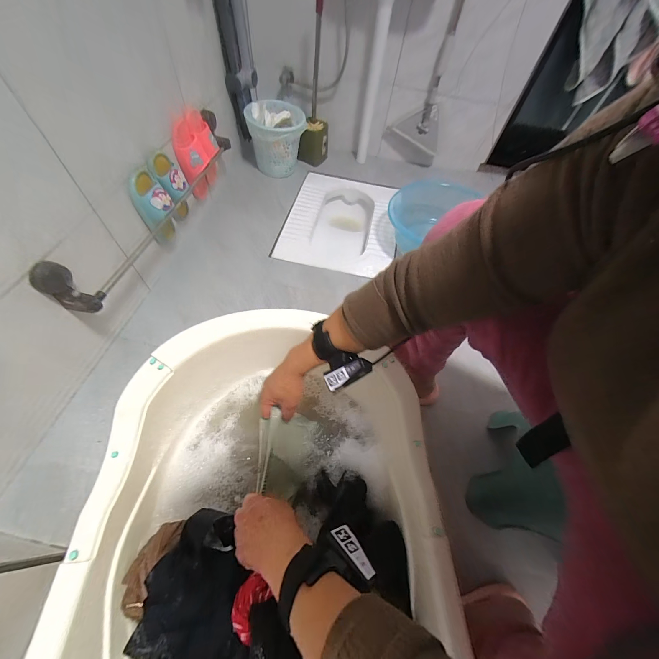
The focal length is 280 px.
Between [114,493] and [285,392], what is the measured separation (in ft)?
0.944

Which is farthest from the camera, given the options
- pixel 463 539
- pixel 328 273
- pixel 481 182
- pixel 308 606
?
pixel 481 182

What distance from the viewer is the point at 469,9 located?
0.998 meters

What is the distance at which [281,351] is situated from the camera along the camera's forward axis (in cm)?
64.8

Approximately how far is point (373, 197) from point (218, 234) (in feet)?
2.407

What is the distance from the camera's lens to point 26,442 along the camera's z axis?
57.5 centimetres

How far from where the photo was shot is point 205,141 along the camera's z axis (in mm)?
920

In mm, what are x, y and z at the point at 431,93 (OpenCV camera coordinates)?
(415, -962, 1160)

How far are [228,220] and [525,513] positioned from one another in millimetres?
1124

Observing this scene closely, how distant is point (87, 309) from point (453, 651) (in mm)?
807

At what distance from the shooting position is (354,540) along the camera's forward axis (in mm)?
322

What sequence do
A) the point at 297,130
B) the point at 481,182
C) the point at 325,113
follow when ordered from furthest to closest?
the point at 481,182, the point at 325,113, the point at 297,130

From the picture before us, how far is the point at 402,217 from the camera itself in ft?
3.576

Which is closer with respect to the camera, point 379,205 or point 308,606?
point 308,606

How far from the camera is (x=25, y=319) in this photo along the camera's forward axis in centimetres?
64.4

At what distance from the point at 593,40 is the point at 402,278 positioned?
150.4cm

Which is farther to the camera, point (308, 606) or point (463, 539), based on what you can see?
point (463, 539)

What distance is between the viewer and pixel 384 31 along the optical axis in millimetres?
1035

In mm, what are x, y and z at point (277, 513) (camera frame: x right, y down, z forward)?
(-66, 234, 362)

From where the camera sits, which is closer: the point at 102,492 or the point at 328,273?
the point at 102,492

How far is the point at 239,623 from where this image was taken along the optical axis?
1.210ft

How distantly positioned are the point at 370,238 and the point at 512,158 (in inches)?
38.34

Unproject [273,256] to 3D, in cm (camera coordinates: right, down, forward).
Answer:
(-19.7, -25.6, 100.6)
